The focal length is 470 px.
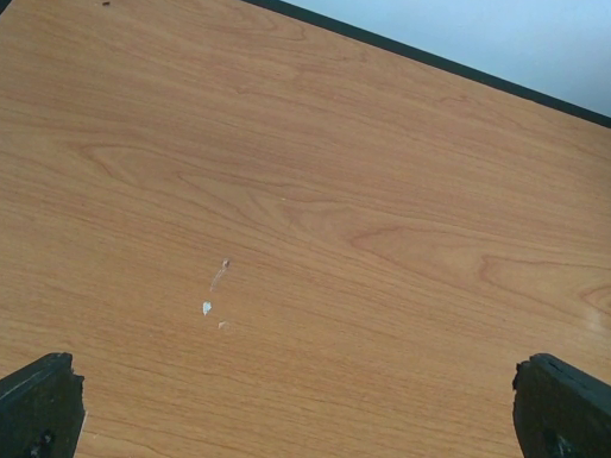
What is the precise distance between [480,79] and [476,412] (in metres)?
0.328

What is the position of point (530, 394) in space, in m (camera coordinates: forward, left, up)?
(0.091, -0.043, -0.032)

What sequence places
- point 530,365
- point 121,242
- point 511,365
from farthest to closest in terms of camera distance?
point 511,365 > point 121,242 > point 530,365

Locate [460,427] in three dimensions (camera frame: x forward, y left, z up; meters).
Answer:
(0.311, -0.102, -0.130)

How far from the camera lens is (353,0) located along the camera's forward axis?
44.6 centimetres

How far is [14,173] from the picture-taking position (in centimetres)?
30.4

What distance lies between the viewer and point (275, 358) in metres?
0.298

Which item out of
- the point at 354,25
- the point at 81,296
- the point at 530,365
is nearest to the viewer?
the point at 530,365

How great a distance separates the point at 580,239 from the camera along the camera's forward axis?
40.6 centimetres

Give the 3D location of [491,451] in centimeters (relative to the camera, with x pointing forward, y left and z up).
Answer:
(30.9, -12.1, -14.5)

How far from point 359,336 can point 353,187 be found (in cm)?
11.6

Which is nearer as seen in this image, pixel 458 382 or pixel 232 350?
pixel 232 350

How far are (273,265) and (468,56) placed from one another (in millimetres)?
317

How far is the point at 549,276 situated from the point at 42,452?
38.6cm

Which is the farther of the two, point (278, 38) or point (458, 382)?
point (278, 38)

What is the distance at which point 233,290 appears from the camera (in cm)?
30.9

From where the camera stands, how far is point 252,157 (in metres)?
0.356

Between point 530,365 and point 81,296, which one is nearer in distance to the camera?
point 530,365

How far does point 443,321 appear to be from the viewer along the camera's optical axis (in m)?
0.339

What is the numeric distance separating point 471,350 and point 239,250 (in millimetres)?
179

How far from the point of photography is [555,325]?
1.189ft

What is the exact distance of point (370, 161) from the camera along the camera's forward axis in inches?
15.10

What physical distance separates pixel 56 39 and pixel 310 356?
0.311m
